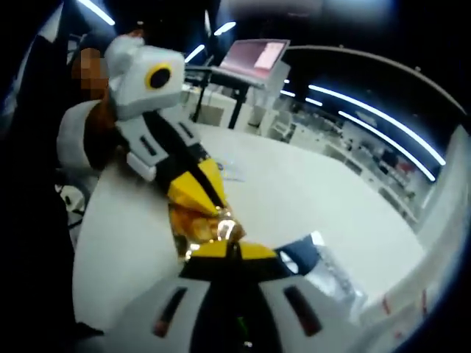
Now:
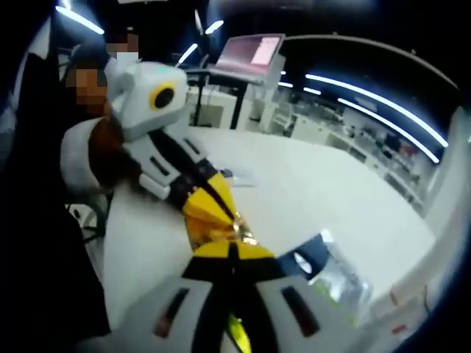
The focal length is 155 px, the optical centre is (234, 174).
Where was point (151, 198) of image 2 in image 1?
[137, 182]
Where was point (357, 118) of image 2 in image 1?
[356, 132]
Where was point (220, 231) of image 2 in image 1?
[203, 219]
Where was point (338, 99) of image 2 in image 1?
[339, 112]
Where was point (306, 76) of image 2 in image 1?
[309, 86]
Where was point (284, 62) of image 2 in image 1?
[288, 70]
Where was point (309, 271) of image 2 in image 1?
[295, 271]
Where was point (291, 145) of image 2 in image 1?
[287, 149]
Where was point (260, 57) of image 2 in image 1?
[263, 61]
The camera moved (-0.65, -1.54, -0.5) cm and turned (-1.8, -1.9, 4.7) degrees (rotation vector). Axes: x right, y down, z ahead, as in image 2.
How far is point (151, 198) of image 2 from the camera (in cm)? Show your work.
Match in image 1: (137, 182)
Lens distortion: too large to triangulate
Depth ≈ 16.0 cm
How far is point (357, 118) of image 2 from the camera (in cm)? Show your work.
Match in image 1: (356, 132)
Lens distortion: too large to triangulate
Depth ≈ 380.0 cm
